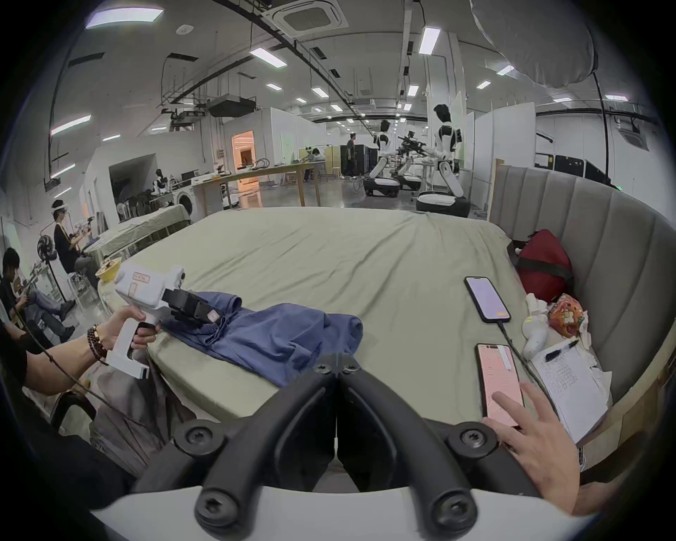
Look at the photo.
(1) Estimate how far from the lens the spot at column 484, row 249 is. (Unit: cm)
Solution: 60.6 centimeters
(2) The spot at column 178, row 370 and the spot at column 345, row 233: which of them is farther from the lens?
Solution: the spot at column 345, row 233
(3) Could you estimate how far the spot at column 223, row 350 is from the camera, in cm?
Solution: 29.1 centimeters
